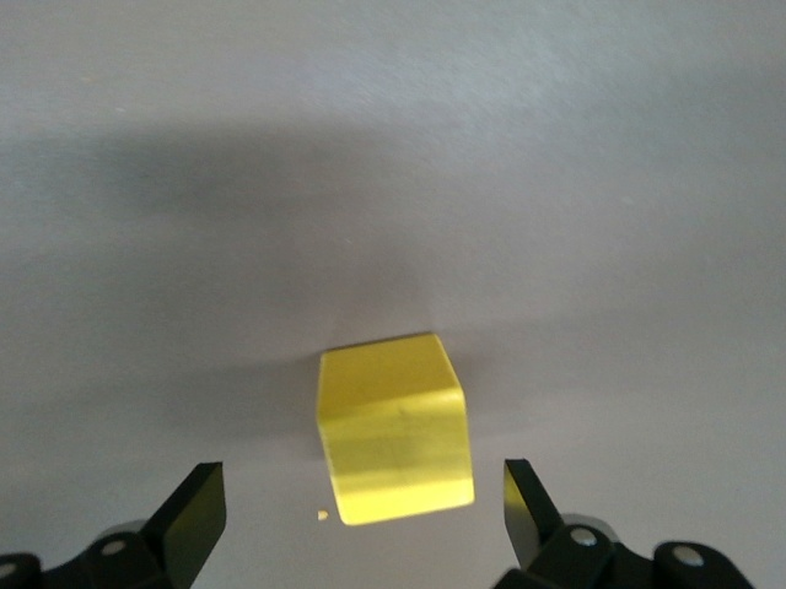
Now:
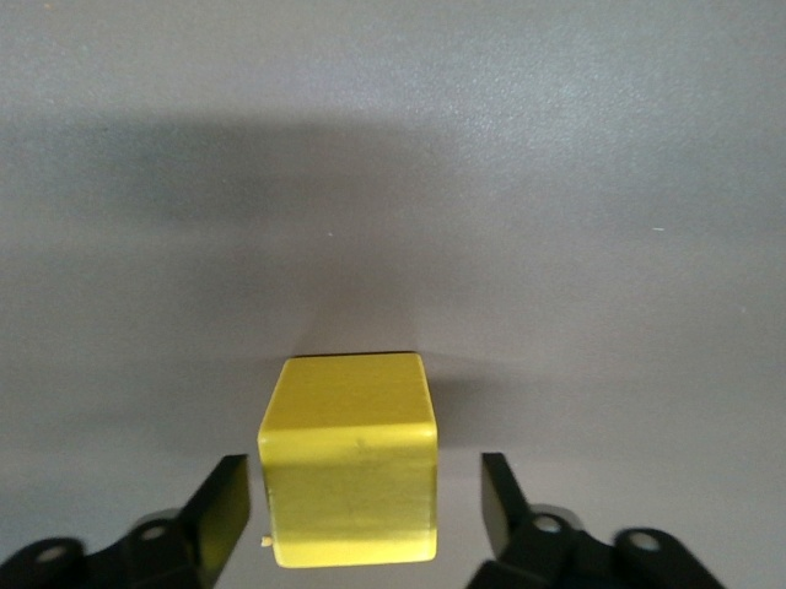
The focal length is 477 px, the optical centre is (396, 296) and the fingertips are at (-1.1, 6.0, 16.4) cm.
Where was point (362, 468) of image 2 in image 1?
[405, 432]
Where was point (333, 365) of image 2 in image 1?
[364, 352]
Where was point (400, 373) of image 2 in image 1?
[423, 351]
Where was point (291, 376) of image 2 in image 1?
[331, 365]
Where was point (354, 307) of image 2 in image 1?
[375, 300]
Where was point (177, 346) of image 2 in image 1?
[222, 353]
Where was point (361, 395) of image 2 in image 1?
[394, 374]
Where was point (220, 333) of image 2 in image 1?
[260, 337]
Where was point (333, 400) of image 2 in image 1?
[371, 380]
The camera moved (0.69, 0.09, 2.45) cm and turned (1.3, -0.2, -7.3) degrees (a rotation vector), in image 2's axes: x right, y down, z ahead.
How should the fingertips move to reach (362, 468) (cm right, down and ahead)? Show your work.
Match in image 1: (405, 432)
Lens distortion: small
Without the rotation = (405, 432) rotated by (-1.3, 0.2, 7.3) degrees = (389, 444)
Disparity in x = 389 − 362 = 27 px
Pixels from centre = 389 − 396 = -7 px
Depth = (focal length × move right − pixels from centre × move ahead) ÷ disparity = (477 × 0.69 − (-7) × 2.45) ÷ 27 = (329.13 − (-17.15)) ÷ 27 = 346.28 ÷ 27 = 12.8 cm
Right of the camera = (x − centre x) × depth ÷ focal length = (362 − 396) × 12.8 ÷ 477 = -0.9 cm
Down from the camera = (y − centre y) × depth ÷ focal length = (468 − 296) × 12.8 ÷ 477 = 4.6 cm
From the fingertips = (right, down, depth) − fingertips = (-0.9, 4.6, 12.8) − (-1.1, 6.0, 16.4) = (0.2, -1.4, -3.6) cm
Between the fingers? maybe
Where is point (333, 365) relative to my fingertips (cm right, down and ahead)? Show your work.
Match in image 1: (364, 352)
Lens distortion: small
Without the rotation = (364, 352) rotated by (-1.3, 0.2, 7.3) degrees = (358, 359)
Disparity in x = 358 − 333 = 25 px
Pixels from centre = 358 − 396 = -38 px
Depth = (focal length × move right − pixels from centre × move ahead) ÷ disparity = (477 × 0.69 − (-38) × 2.45) ÷ 25 = (329.13 − (-93.1)) ÷ 25 = 422.23 ÷ 25 = 16.9 cm
Right of the camera = (x − centre x) × depth ÷ focal length = (333 − 396) × 16.9 ÷ 477 = -2.2 cm
Down from the camera = (y − centre y) × depth ÷ focal length = (365 − 296) × 16.9 ÷ 477 = 2.4 cm
From the fingertips = (right, down, depth) − fingertips = (-2.2, 2.4, 16.9) − (-1.1, 6.0, 16.4) = (-1.1, -3.6, 0.5) cm
Between the fingers? no
